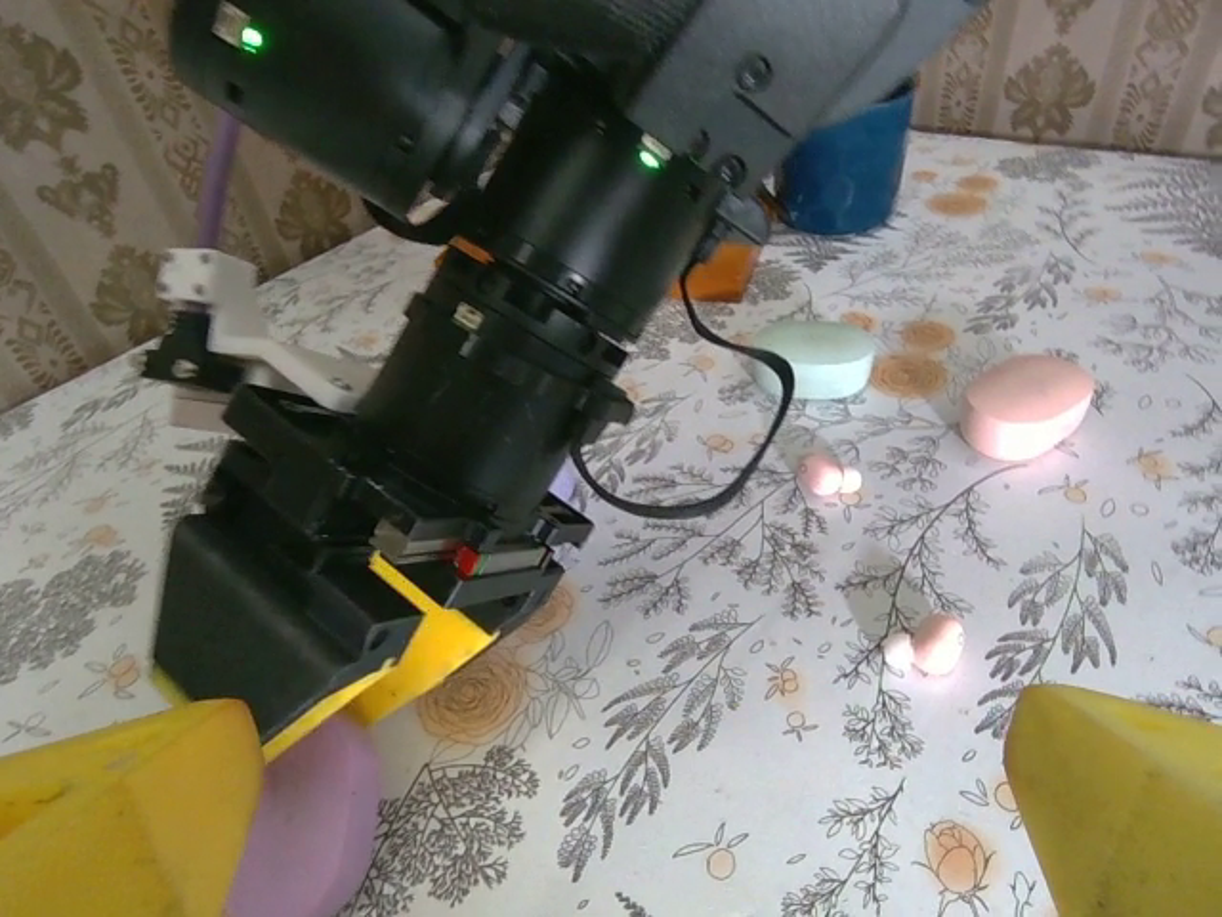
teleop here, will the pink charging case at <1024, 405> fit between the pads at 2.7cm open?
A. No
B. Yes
A.
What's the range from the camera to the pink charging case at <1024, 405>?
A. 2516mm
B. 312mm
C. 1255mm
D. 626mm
B.
